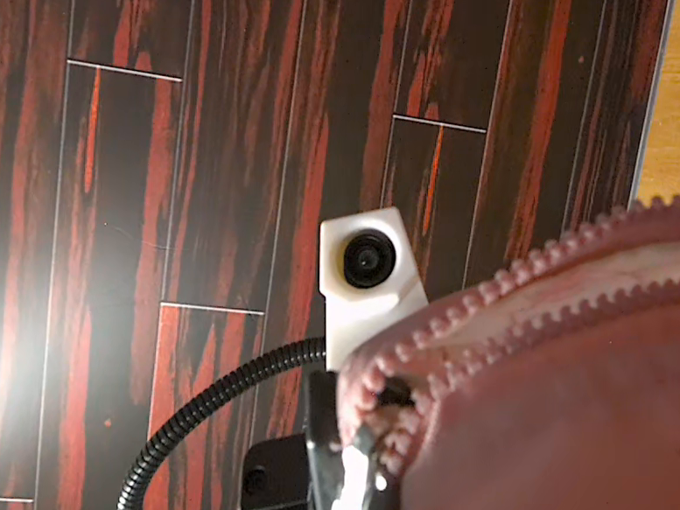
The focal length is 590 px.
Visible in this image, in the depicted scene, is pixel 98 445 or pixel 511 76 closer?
pixel 511 76

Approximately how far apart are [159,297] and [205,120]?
19.0cm

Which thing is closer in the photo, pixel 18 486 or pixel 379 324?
pixel 379 324

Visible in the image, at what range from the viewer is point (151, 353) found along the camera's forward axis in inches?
27.22

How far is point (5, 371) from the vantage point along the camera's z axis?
2.256 feet

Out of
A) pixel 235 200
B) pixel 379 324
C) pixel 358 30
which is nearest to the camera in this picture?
pixel 379 324

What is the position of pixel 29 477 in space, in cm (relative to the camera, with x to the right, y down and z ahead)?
(-33.8, 22.4, 72.1)

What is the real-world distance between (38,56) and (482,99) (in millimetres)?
467

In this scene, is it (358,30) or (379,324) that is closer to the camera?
(379,324)

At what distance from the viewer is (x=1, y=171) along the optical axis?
63.2 cm

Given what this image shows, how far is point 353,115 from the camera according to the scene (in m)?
0.64

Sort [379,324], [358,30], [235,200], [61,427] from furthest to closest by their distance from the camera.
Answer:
[61,427], [235,200], [358,30], [379,324]

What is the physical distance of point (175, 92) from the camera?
619 millimetres

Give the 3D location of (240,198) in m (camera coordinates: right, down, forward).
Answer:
(-0.104, -0.062, 0.652)

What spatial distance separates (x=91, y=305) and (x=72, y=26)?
27.5 cm

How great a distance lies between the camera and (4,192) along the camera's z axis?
2.090ft

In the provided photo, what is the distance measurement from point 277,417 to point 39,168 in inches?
14.30

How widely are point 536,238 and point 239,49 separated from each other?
1.300ft

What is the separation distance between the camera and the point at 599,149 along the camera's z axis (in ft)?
2.18

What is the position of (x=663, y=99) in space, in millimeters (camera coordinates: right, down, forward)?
(335, -151, 558)

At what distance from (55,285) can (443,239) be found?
1.394ft

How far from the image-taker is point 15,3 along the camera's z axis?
1.935ft

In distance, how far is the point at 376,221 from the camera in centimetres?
21.9
